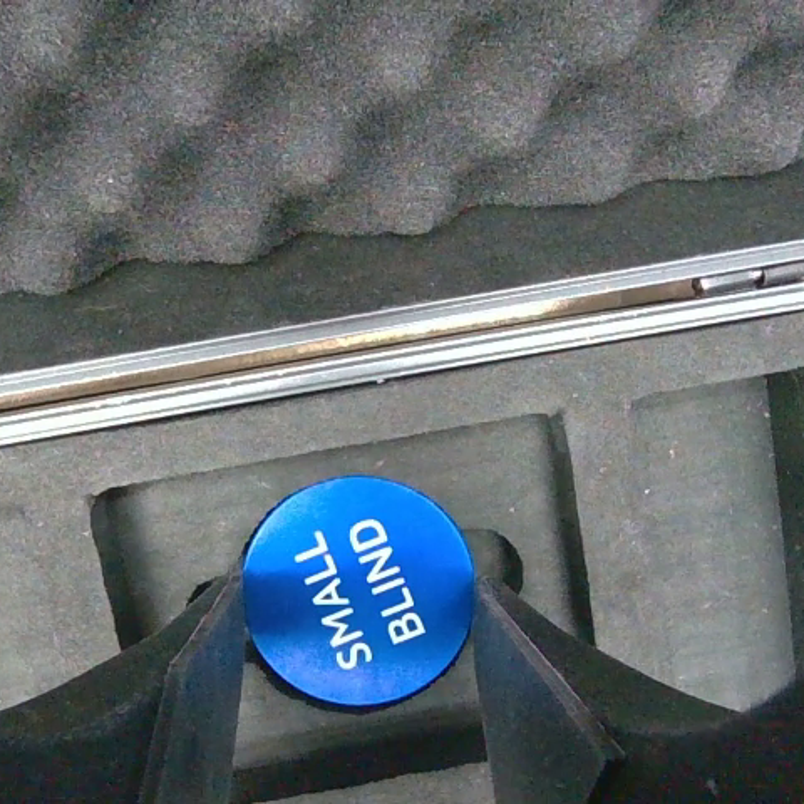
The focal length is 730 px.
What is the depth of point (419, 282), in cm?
13.1
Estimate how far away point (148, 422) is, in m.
0.14
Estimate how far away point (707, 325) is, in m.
0.14
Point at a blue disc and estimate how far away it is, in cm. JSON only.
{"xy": [357, 565], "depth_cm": 14.3}
